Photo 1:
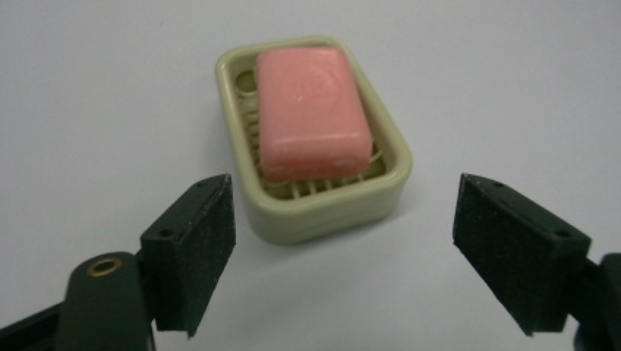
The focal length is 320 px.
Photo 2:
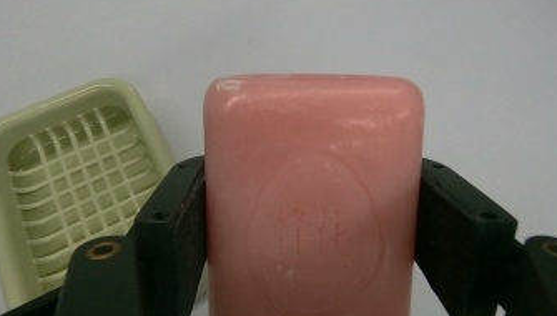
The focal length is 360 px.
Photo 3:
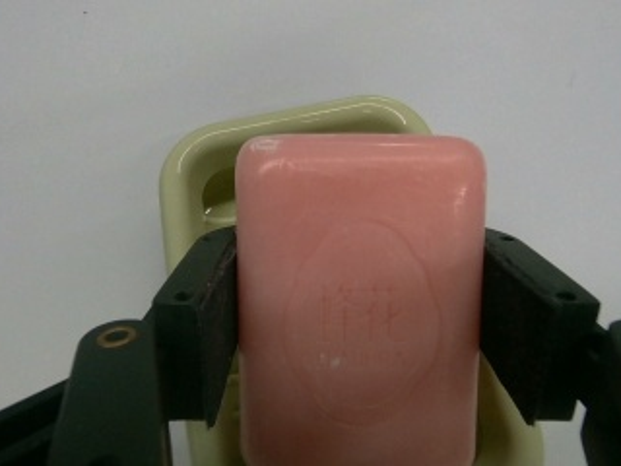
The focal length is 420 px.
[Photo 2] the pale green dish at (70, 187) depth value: 18.2cm.
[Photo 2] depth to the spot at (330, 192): 8.0cm.
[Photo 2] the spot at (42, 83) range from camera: 22.4cm.
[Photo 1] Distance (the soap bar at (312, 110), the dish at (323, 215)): 5.0cm.
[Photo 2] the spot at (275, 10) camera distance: 25.8cm.
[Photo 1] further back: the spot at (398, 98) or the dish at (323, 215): The spot at (398, 98).
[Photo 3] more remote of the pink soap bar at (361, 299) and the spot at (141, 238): The spot at (141, 238).
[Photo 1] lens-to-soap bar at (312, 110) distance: 15.2cm.
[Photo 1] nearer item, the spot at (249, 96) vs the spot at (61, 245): The spot at (61, 245).
